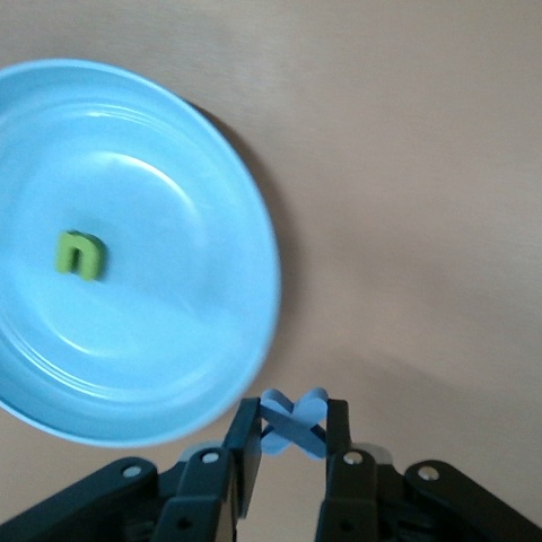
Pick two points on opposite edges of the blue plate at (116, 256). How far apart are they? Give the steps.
Physical size ≈ 19.5 cm
Opposite edges: (117, 68), (117, 445)
Apparent size = 445 − 68 = 377 px
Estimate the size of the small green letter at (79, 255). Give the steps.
Physical size ≈ 2.5 cm
Opposite edges: (57, 250), (104, 261)
Apparent size = √((104 − 57)² + (261 − 250)²) = 48 px
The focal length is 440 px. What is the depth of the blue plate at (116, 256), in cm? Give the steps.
Distance from the camera = focal length × physical size ÷ apparent size = 440 × 19.5 ÷ 377 = 22.8 cm
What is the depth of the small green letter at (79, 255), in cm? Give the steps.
Distance from the camera = focal length × physical size ÷ apparent size = 440 × 2.5 ÷ 48 = 22.9 cm
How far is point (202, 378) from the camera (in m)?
0.241
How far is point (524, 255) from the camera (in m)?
0.222
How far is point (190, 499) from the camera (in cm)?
9.3
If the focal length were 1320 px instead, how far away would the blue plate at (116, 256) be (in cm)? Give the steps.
Distance from the camera = focal length × physical size ÷ apparent size = 1320 × 19.5 ÷ 377 = 68.3 cm
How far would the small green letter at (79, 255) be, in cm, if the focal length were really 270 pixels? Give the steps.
Distance from the camera = focal length × physical size ÷ apparent size = 270 × 2.5 ÷ 48 = 14.1 cm
